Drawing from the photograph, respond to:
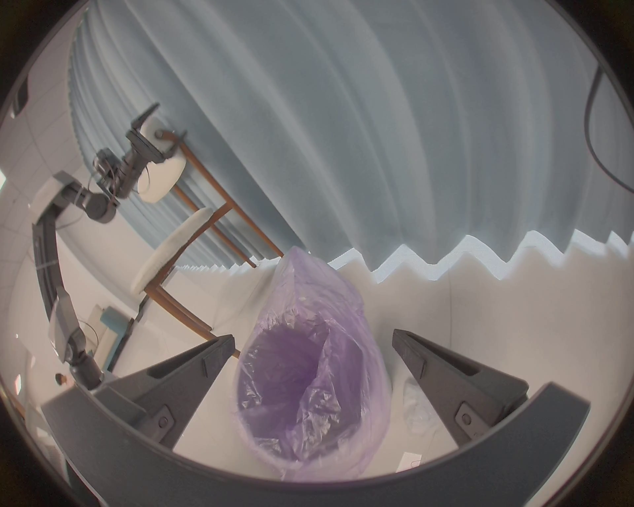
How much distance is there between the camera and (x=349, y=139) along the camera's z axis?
0.309 m

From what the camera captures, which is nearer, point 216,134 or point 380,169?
point 380,169

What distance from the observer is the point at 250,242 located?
0.825 m

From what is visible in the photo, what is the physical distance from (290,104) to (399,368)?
570 mm

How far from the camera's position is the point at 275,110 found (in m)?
0.334

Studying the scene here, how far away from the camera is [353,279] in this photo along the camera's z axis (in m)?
0.564

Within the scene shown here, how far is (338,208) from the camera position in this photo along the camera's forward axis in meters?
0.382

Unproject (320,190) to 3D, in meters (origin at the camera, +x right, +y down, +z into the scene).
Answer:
(0.012, -0.183, 0.483)

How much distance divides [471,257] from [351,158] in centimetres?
42.5

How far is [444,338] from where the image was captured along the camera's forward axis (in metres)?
0.301

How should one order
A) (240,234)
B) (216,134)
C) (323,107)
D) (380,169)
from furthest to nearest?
(240,234)
(216,134)
(380,169)
(323,107)

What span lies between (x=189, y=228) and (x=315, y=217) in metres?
0.379

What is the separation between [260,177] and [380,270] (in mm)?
453

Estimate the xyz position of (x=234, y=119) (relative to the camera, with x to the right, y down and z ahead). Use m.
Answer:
(-0.201, -0.330, 0.329)

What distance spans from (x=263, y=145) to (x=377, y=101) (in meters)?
0.292

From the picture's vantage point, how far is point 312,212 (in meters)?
0.523

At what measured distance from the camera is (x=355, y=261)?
609mm

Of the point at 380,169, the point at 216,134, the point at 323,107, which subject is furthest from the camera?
the point at 216,134

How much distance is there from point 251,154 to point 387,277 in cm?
51.6

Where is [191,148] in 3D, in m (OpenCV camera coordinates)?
(-0.396, -0.332, 0.412)

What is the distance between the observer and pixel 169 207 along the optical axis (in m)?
0.744

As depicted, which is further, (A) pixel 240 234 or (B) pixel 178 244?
(A) pixel 240 234
